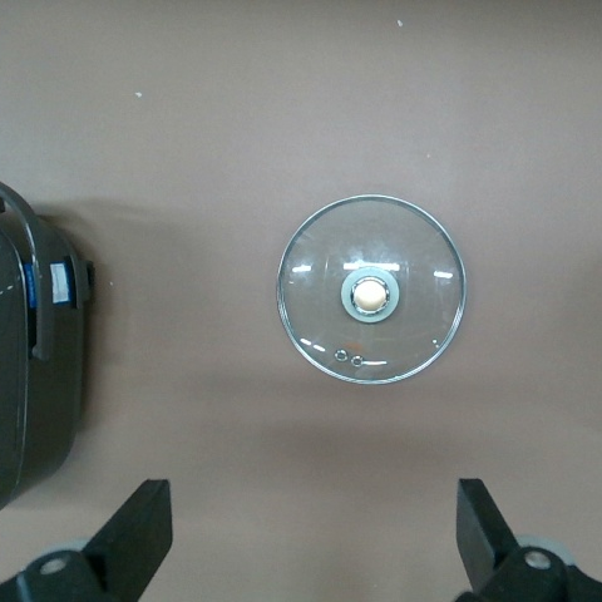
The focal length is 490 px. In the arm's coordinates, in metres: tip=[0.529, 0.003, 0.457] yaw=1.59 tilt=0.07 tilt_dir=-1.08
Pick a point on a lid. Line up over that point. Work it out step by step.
Lid: pixel (371, 290)
Spot straight below the gripper: (360, 313)
Error right in the picture: about 0.015 m
Error up in the picture: about 0.030 m
Picture right, in the arm's axes = (cos(yaw), sin(yaw)) = (cos(1.59), sin(1.59)) = (-0.019, 1.000)
Picture up, in the arm's axes = (-sin(yaw), cos(yaw)) = (-1.000, -0.019)
Move = error right * picture right + error up * picture up = 0.015 * (-0.019, 1.000) + 0.030 * (-1.000, -0.019) = (-0.030, 0.014) m
New position = tip + move = (0.529, 0.003) + (-0.030, 0.014) = (0.499, 0.017) m
Length of the move = sqrt((-0.030)^2 + 0.014^2) = 0.033 m
Lined up already (within 0.02 m)? 0.033 >= 0.02, so no
